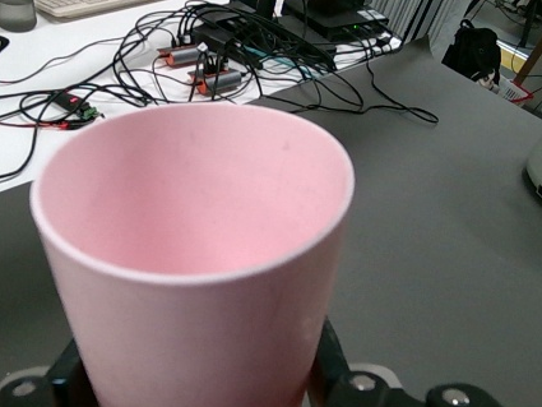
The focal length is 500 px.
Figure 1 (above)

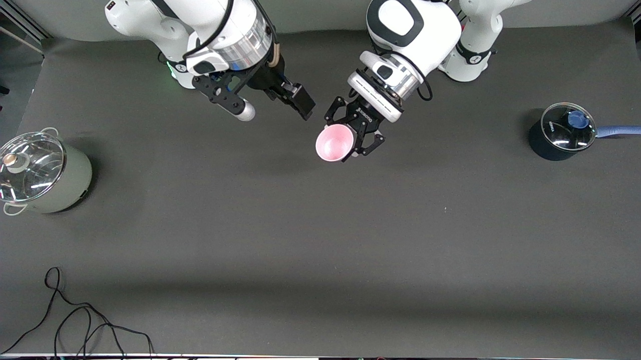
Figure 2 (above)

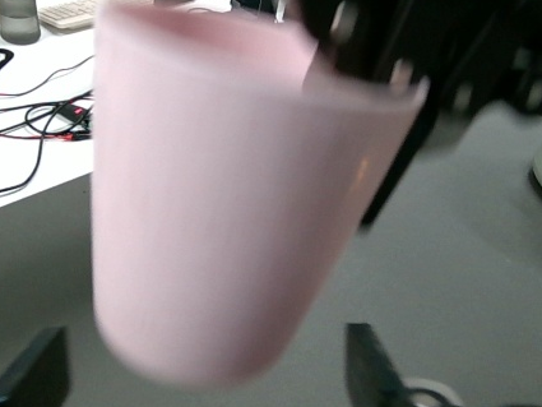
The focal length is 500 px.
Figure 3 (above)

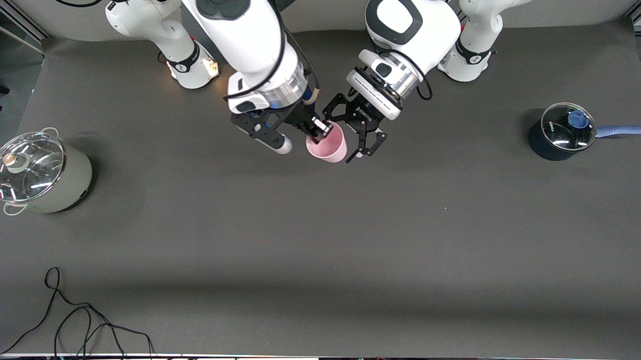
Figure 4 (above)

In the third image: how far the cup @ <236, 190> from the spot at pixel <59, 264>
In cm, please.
53.9 cm.
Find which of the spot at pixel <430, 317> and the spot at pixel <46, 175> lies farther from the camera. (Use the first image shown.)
The spot at pixel <430, 317>.
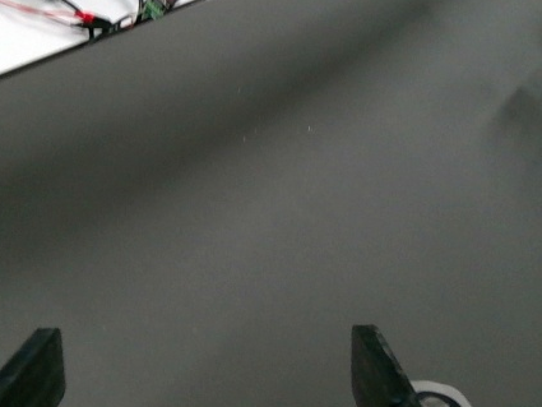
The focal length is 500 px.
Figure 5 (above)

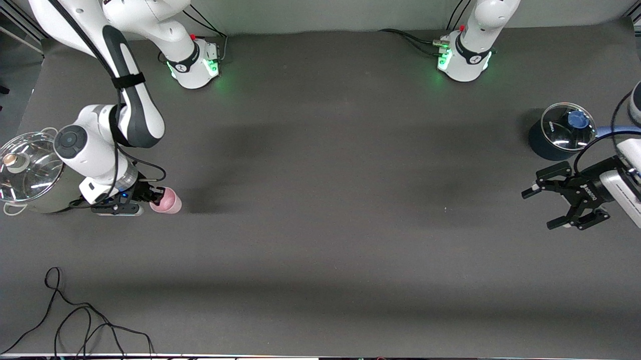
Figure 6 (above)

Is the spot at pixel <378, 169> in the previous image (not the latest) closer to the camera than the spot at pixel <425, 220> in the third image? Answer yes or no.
Yes.
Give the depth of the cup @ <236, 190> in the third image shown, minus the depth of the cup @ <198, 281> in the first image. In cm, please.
5.8 cm.
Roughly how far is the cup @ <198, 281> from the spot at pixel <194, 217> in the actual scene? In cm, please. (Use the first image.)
7.1 cm.
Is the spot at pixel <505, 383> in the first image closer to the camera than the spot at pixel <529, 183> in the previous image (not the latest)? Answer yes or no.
Yes.
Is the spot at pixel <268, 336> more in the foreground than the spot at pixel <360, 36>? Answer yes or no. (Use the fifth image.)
Yes.
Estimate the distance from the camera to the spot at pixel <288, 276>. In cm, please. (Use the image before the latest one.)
57.4 cm.
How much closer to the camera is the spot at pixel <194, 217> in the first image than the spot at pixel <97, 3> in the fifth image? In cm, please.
47.3 cm.
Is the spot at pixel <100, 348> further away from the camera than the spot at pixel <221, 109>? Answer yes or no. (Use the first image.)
No.
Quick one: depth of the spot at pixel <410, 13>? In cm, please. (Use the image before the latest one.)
91.7 cm.
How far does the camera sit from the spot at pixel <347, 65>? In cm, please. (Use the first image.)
116.9 cm.
